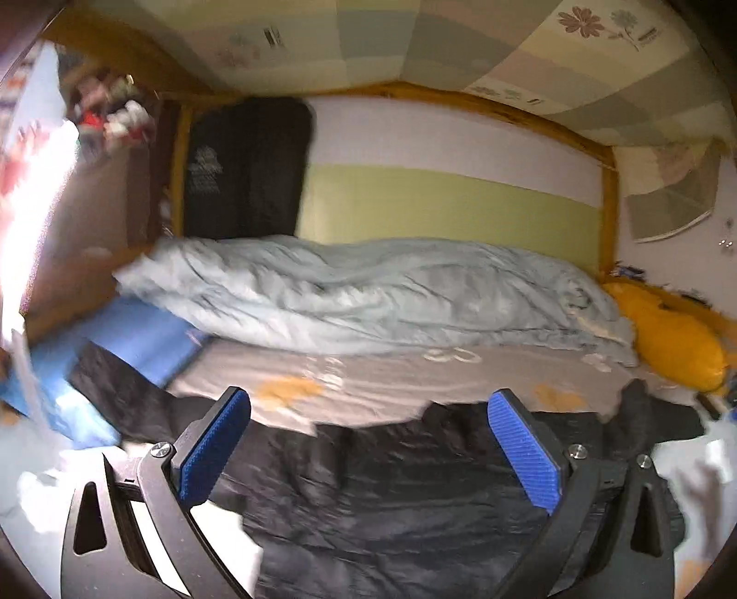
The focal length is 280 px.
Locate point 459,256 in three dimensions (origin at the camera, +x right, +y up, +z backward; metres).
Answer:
(0.326, 0.180, -0.940)

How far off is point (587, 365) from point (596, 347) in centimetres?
15.2

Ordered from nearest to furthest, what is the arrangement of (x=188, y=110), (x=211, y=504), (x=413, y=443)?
1. (x=211, y=504)
2. (x=413, y=443)
3. (x=188, y=110)

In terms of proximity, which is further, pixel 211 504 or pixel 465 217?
pixel 465 217

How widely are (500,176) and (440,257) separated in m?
0.492

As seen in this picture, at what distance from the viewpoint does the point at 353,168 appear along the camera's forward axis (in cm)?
99.1

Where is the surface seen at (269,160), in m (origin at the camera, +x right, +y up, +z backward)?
(-0.357, 0.547, -0.903)

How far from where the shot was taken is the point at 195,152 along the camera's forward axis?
0.857 meters

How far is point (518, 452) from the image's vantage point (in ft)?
0.254

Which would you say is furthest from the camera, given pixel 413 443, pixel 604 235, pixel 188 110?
pixel 604 235

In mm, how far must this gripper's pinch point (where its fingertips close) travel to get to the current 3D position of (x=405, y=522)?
251

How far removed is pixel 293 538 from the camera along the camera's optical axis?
0.216m

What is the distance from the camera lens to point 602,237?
105.6cm

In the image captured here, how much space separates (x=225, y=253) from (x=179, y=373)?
0.349 m

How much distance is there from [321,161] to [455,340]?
80.9 cm

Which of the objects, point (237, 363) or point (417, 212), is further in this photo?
point (417, 212)

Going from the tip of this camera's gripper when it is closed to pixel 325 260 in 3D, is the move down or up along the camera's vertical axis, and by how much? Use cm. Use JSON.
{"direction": "up", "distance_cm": 19.4}

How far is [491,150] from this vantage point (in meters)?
0.968

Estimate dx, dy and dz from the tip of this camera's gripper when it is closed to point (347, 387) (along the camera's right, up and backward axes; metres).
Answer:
(-0.039, -0.130, -0.444)

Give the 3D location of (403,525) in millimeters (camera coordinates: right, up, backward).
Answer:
(42, -248, -253)

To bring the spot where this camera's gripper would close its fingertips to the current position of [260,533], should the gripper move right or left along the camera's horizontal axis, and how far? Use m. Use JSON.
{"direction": "left", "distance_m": 0.114}

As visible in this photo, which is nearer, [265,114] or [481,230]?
[265,114]

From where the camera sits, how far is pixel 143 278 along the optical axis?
1.629 feet

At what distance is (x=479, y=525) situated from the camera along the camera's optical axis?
0.790 feet

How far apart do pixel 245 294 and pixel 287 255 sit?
0.281m

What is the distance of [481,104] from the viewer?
0.867 metres

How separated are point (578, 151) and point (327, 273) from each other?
133.8cm
